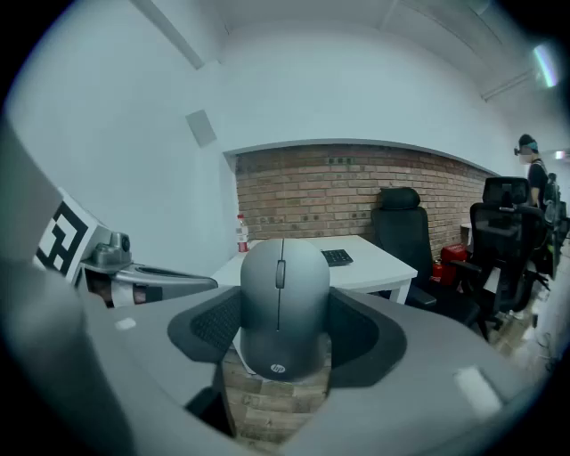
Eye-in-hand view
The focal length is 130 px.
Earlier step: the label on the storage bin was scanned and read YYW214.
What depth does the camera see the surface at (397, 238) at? 72.8 cm.
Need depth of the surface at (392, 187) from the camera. 86.6 cm.
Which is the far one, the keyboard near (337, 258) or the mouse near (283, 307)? The keyboard.
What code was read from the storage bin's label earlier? The label's code was YYW214.
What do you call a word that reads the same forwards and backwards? A palindrome
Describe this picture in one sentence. A gripper holds a computer mouse in front of a white desk, with office chairs, a brick wall section and a person wearing a headset in the background.
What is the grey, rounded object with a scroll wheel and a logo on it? It is an HP computer mouse.
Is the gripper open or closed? It is partly open, with its fingers on either side of the object between them.
